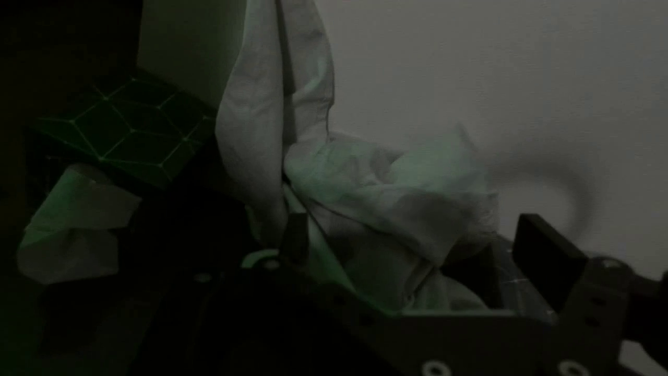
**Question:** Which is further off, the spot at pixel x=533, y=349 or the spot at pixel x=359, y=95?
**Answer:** the spot at pixel x=359, y=95

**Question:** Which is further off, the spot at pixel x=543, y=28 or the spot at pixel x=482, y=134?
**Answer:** the spot at pixel x=482, y=134

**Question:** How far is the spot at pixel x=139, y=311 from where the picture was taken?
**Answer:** The spot at pixel x=139, y=311 sits about 356 millimetres away.

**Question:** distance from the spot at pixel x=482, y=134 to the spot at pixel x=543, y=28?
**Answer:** Approximately 101 millimetres.

